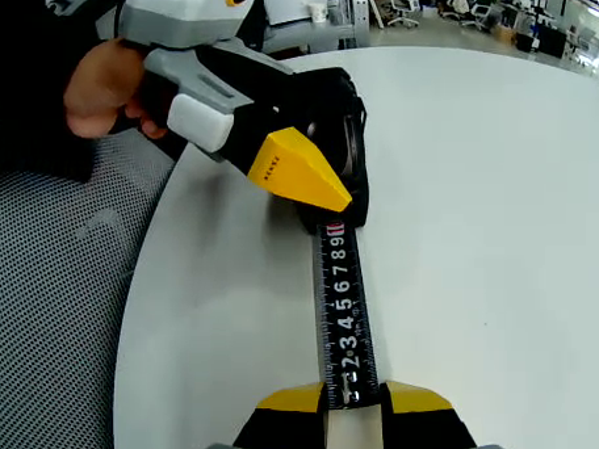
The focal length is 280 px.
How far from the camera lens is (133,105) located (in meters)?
0.14

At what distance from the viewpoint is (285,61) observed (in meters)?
0.45

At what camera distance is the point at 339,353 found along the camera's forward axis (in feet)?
0.36

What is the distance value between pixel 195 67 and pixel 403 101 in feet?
0.74

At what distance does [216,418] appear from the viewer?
118 mm

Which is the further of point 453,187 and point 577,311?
point 453,187

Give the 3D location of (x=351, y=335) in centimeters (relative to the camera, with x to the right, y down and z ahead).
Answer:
(2.2, 4.8, 11.3)

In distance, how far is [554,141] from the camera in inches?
7.67

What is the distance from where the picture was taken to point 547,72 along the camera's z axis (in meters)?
0.33

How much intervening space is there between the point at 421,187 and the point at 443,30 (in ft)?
13.72

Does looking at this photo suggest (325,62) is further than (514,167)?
Yes

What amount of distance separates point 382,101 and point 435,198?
0.15 m

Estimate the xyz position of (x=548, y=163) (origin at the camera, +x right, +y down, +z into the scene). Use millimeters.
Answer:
(224, -66, 177)

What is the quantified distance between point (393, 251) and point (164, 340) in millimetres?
155

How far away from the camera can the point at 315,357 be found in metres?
0.13

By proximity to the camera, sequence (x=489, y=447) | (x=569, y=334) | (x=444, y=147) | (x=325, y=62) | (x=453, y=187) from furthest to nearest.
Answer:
(x=325, y=62) → (x=444, y=147) → (x=453, y=187) → (x=569, y=334) → (x=489, y=447)

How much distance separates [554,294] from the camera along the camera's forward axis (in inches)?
4.34

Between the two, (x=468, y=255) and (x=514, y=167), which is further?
(x=514, y=167)

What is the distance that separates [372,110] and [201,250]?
0.686 feet

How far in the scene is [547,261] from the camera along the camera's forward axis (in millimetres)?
125

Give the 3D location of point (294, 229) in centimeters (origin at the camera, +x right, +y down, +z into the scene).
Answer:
(-0.3, 0.3, 18.5)

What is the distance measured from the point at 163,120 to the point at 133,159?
15.7 centimetres

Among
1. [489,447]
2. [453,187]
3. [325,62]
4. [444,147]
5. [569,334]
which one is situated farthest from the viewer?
[325,62]
